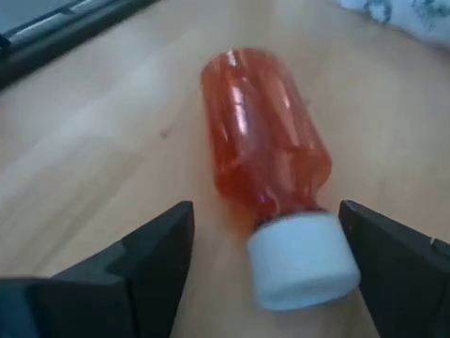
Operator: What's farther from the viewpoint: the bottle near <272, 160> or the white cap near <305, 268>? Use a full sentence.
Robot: In terms of distance to the camera, between the bottle near <272, 160> and the white cap near <305, 268> the larger belongs to the bottle.
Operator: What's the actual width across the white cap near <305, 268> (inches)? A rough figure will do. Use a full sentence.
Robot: The real width of the white cap near <305, 268> is roughly 1 inch.
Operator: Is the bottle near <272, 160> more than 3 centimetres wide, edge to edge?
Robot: Yes.
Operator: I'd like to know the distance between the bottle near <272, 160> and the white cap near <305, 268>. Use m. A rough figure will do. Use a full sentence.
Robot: The direct distance between the bottle near <272, 160> and the white cap near <305, 268> works out to 0.04 metres.
